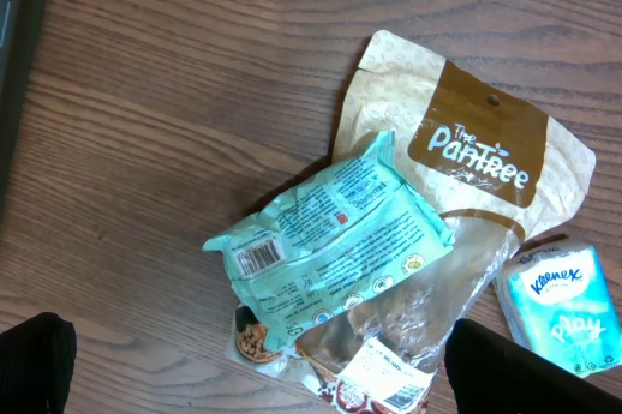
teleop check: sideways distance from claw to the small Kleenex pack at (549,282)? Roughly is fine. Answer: Around 0.17 m right.
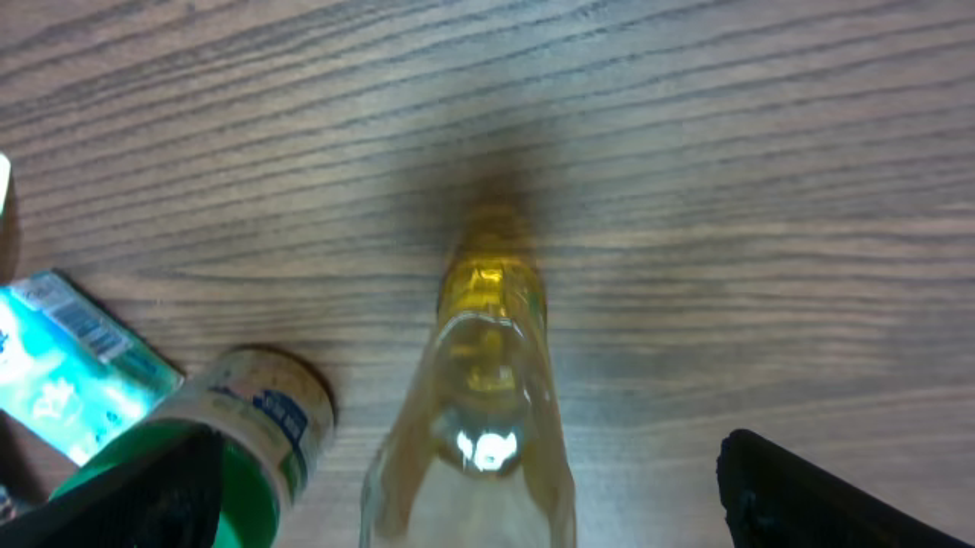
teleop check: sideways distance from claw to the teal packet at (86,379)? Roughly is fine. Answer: Around 0.17 m left.
